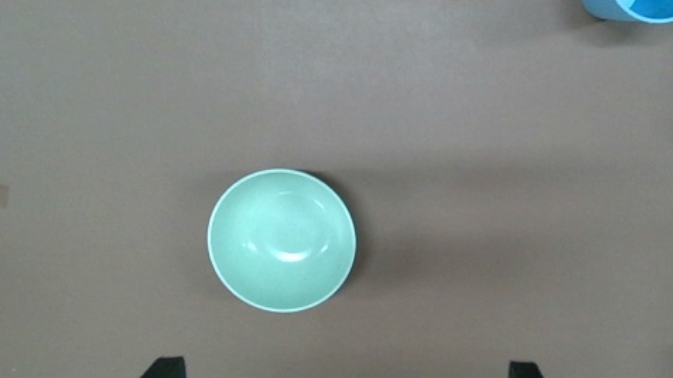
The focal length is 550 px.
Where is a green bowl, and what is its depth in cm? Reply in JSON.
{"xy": [282, 234], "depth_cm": 54.3}
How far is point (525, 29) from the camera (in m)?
0.51
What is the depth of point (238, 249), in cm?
52.7
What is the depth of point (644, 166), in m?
0.53
